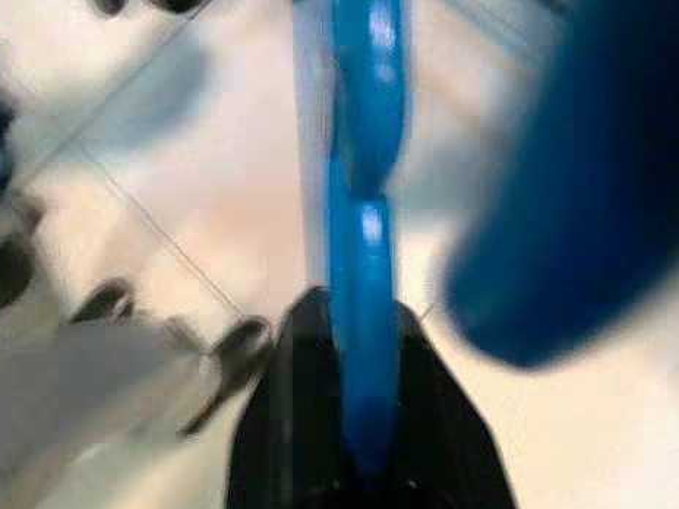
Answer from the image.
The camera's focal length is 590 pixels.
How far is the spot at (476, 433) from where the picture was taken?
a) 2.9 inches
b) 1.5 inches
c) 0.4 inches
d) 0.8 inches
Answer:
a) 2.9 inches
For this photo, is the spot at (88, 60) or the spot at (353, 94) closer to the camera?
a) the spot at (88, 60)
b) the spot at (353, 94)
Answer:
b) the spot at (353, 94)
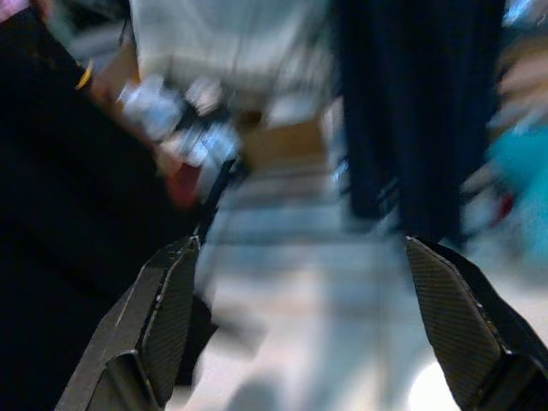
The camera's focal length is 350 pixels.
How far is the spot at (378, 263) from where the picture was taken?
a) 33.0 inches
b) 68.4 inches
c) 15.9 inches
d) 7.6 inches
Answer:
a) 33.0 inches
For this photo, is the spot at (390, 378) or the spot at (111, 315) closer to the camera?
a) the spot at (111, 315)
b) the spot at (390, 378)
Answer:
a) the spot at (111, 315)
